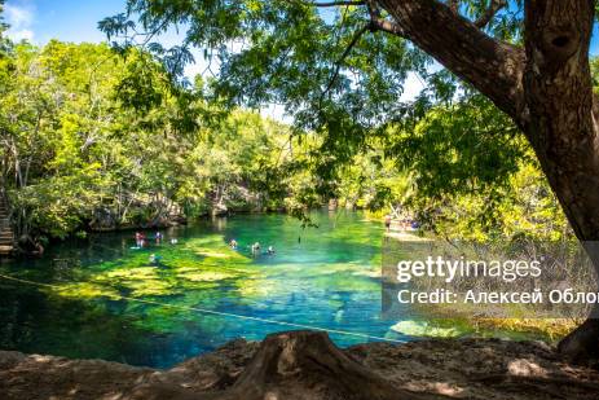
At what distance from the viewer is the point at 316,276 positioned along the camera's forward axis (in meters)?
17.7

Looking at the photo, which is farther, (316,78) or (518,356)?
(316,78)

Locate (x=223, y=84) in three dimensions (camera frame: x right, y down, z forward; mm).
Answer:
(-991, -1502, 5909)

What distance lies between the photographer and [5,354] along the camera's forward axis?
16.2 feet

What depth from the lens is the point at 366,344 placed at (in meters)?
4.54

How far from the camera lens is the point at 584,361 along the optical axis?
364cm

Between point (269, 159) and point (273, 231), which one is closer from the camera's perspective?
point (269, 159)

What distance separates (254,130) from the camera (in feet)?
118

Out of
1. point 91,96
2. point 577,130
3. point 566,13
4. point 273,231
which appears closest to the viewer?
point 566,13

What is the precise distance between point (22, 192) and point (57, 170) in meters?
2.57

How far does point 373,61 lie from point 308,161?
1815mm

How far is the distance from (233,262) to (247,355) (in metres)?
15.7

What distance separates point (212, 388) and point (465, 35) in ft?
9.92

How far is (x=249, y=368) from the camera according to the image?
3.16 metres

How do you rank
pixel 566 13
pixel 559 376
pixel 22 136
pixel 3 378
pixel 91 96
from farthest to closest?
pixel 91 96 → pixel 22 136 → pixel 3 378 → pixel 559 376 → pixel 566 13

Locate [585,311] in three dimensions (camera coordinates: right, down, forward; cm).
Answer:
(677, 263, 1064)

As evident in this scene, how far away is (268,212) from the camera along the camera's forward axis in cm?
4030

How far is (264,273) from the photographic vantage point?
1813 cm

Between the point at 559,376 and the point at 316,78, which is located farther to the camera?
the point at 316,78

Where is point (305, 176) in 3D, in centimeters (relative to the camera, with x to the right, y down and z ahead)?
(9, -32, 626)

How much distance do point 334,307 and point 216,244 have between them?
11.5 meters

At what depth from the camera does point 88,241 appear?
23.1 meters

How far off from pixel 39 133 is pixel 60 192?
2.60 metres
